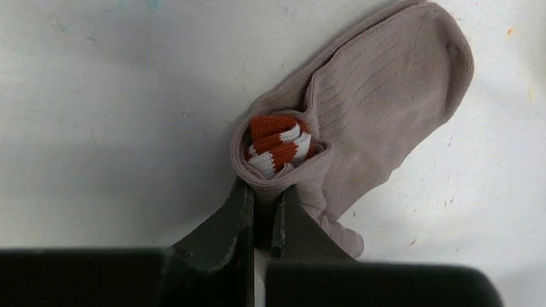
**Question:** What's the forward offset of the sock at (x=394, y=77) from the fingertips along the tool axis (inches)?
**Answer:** 2.0 inches or so.

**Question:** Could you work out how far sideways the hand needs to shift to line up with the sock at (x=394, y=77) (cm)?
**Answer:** 5.5 centimeters to the right, approximately.

